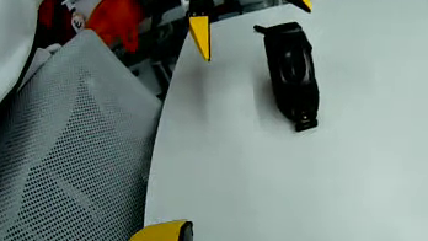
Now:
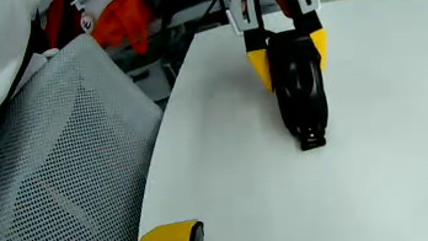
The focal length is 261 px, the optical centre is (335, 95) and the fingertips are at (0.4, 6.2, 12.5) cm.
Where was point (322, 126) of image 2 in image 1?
[314, 109]
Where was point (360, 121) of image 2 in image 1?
[350, 108]
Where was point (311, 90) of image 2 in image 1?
[304, 76]
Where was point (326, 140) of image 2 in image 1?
[318, 123]
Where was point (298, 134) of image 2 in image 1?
[292, 117]
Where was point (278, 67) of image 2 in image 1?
[274, 56]
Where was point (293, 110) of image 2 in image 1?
[287, 95]
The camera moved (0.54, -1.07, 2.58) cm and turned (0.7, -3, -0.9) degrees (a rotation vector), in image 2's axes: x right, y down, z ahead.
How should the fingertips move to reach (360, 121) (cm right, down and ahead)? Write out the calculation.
In image 1: (350, 108)
Lens distortion: small
Corrected for the turn = (350, 108) rotated by (-0.7, 3, 0.9) degrees = (364, 112)
Shift in y = 112 - 121 = -9 px, too small to triangulate
Depth by eye ≈ 27.2 cm
Right of the camera = (x - centre x) × depth / focal length = (360 - 335) × 27.2 / 261 = 2.6 cm
Down from the camera = (y - centre y) × depth / focal length = (121 - 95) × 27.2 / 261 = 2.7 cm
Offset = (right, down, depth) - fingertips = (2.6, 2.7, 27.2) - (0.4, 6.2, 12.5) = (2.2, -3.5, 14.7) cm
Would the fingertips close on that exact spot? no
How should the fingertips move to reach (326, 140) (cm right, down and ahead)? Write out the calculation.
In image 1: (318, 123)
Lens distortion: small
Corrected for the turn = (318, 123) rotated by (-0.7, 3, 0.9) degrees = (331, 126)
Shift in y = 126 - 140 = -14 px
Pixels from centre = 126 - 95 = 31 px
Depth = (focal length × move down - pixels from centre × move ahead) / shift = (261 × (-1.07) - 31 × 2.58) / (-14) = (-279.27 - 79.98) / (-14) = -359.25 / (-14) = 25.7 cm
Right of the camera = (x - centre x) × depth / focal length = (326 - 335) × 25.7 / 261 = -0.9 cm
Down from the camera = (y - centre y) × depth / focal length = (140 - 95) × 25.7 / 261 = 4.4 cm
Offset = (right, down, depth) - fingertips = (-0.9, 4.4, 25.7) - (0.4, 6.2, 12.5) = (-1.3, -1.8, 13.2) cm
Would the fingertips close on that exact spot? no
